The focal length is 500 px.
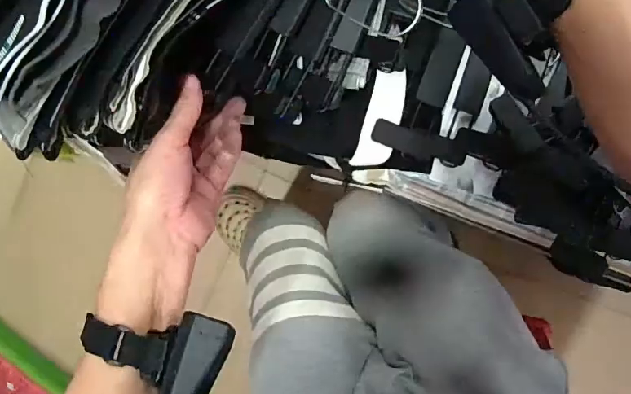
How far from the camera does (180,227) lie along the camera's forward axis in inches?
13.59

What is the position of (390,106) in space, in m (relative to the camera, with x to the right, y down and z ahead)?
(0.069, -0.081, 0.449)

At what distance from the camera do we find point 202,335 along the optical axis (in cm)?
30.0

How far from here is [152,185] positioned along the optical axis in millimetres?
331

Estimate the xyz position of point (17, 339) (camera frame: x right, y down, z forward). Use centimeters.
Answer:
(-70.5, 38.9, 103.8)

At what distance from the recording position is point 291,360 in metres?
0.544

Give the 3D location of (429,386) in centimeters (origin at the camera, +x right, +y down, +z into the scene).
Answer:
(12.2, 20.7, 50.2)

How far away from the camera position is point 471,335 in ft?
1.688

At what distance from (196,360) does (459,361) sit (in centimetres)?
31.7

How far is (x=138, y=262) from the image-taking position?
0.320 metres

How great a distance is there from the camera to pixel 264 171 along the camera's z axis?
111.3cm

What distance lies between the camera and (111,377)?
11.15 inches

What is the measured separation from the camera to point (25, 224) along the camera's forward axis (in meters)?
1.093
